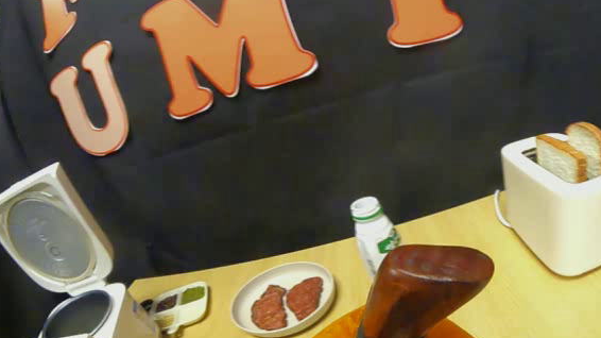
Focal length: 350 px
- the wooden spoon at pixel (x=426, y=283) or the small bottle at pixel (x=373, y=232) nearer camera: wooden spoon
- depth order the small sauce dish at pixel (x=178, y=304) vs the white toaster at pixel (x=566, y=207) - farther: small sauce dish
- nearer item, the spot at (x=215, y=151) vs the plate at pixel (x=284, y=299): plate at pixel (x=284, y=299)
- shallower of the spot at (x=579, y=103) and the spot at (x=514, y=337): spot at (x=514, y=337)
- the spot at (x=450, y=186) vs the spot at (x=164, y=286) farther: spot at (x=164, y=286)
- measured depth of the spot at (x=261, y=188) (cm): 80.9
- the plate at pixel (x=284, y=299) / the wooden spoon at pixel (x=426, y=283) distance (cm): 56.5
